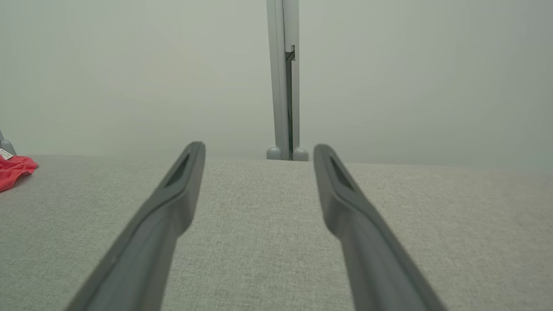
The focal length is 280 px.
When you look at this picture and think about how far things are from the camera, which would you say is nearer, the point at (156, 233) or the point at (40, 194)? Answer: The point at (156, 233), by the look of it.
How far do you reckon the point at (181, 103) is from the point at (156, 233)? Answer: approx 69.7 cm
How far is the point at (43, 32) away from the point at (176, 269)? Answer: Around 81.0 cm.
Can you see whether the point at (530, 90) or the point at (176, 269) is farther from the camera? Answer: I think the point at (530, 90).
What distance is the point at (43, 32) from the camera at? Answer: Maybe 67.2 cm.
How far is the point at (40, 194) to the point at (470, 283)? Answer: About 50.9 cm.
